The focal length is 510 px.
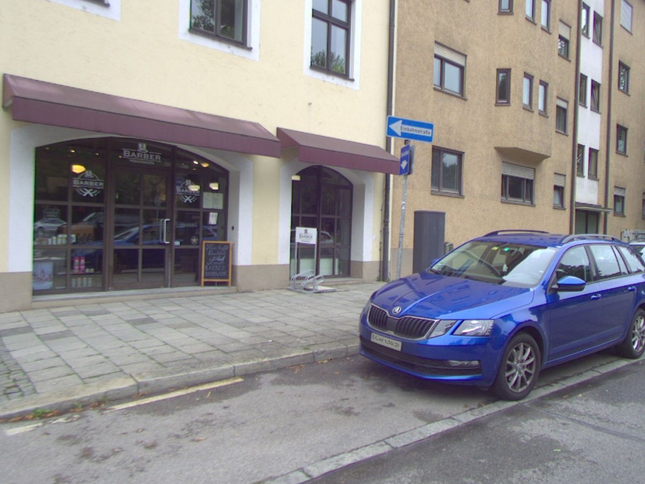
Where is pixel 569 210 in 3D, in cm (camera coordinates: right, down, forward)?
(954, -117, 1919)

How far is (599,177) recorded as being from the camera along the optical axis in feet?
70.0

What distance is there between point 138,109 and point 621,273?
7.09 m

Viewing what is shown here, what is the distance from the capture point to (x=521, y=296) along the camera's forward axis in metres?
4.75

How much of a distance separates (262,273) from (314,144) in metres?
2.68

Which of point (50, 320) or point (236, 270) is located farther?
point (236, 270)

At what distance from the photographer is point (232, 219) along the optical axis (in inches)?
396

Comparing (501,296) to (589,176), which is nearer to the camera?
(501,296)

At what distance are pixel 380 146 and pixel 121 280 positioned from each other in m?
6.38

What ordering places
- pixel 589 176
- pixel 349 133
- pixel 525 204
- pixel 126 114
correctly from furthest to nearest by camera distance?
pixel 589 176
pixel 525 204
pixel 349 133
pixel 126 114

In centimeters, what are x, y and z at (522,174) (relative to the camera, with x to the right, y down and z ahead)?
(679, -219, 1688)

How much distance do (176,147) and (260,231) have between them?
219 centimetres

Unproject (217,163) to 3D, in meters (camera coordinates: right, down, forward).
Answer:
(-2.05, -1.47, 9.98)

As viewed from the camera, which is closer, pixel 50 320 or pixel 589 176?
pixel 50 320

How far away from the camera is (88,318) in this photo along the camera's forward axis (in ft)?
23.1

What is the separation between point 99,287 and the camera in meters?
8.61

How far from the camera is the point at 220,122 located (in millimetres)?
8974

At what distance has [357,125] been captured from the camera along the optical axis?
1179 centimetres

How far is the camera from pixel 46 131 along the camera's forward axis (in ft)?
25.3

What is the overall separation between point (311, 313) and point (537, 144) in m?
11.9

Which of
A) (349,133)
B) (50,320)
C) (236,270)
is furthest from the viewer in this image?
(349,133)

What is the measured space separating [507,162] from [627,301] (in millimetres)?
11172

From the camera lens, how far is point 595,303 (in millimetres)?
5311
